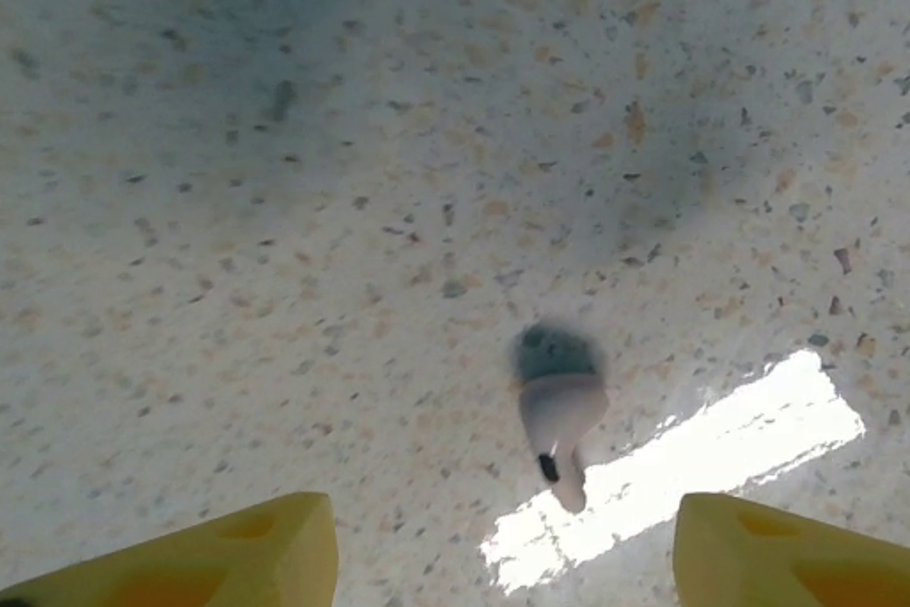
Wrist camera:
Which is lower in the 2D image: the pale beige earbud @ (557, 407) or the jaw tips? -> the jaw tips
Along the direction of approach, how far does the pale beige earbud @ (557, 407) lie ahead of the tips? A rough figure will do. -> 3 cm
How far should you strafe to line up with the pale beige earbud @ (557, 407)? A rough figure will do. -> right 1 cm
